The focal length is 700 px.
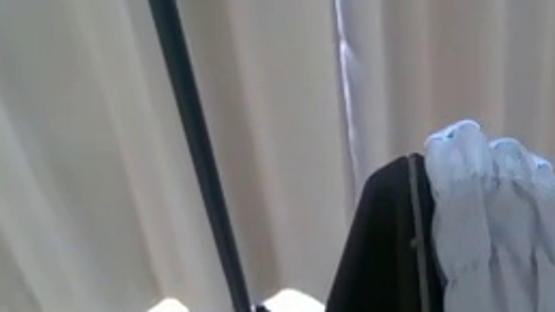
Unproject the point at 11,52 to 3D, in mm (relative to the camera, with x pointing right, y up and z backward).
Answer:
(-293, 114, -856)

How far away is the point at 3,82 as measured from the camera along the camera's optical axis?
2.864 ft

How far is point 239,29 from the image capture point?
2.891 feet

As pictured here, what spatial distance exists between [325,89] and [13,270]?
587 mm

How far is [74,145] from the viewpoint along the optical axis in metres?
0.955

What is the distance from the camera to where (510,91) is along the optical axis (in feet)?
2.987

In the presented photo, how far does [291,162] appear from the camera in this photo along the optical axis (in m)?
0.982

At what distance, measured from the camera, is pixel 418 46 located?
0.891m

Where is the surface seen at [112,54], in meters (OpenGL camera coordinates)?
(-0.185, 0.115, -0.864)

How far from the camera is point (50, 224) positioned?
102.8cm

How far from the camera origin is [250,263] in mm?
1096

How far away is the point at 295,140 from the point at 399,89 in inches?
6.05

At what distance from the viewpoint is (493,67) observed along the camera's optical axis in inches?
34.59

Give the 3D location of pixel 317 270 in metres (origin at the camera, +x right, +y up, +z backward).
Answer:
(0.064, -0.178, -1.098)
